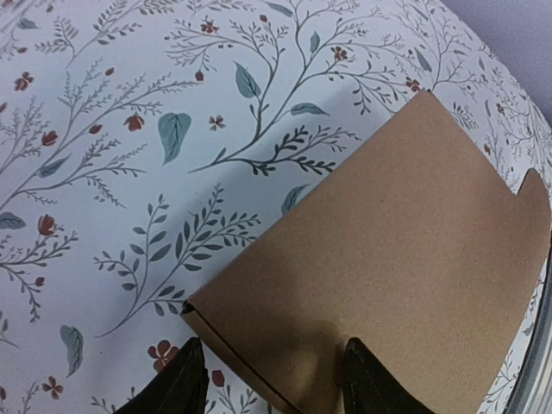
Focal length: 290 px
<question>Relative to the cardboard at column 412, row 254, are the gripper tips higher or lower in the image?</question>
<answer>Lower</answer>
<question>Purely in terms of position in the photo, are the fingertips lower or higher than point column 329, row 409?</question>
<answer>Higher</answer>
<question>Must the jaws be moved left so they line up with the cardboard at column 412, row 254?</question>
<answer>No</answer>
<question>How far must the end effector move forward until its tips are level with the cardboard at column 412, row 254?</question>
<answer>0.031 m</answer>
